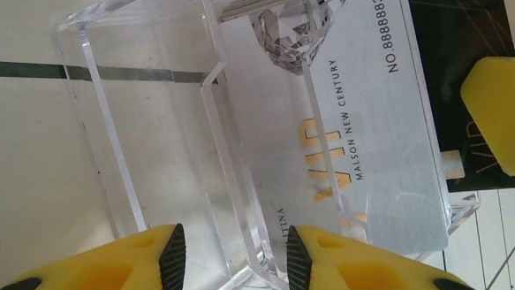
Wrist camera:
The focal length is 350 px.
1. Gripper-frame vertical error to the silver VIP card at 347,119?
up by 2.2 centimetres
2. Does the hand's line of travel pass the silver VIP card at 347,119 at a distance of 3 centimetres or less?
no
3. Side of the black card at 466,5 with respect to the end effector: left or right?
right
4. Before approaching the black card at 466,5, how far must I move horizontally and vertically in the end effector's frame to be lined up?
right by 7.8 centimetres, up by 5.3 centimetres
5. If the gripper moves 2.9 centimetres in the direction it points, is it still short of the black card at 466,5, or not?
yes
